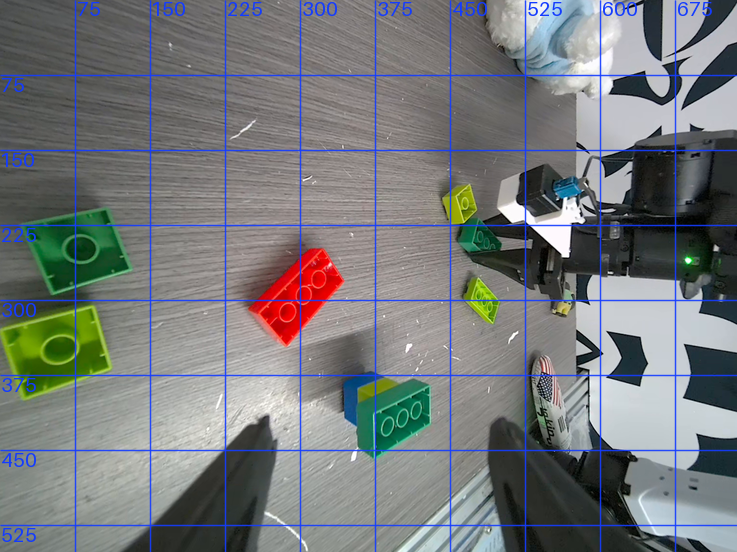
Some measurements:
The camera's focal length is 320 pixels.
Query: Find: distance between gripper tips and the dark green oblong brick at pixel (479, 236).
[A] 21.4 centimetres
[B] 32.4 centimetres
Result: B
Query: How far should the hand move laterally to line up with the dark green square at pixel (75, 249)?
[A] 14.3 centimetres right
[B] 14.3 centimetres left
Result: B
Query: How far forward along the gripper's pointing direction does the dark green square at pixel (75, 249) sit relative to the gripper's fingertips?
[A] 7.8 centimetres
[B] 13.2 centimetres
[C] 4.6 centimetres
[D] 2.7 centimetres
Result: A
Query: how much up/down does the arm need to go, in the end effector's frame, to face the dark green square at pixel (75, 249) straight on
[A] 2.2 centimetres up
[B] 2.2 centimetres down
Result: A
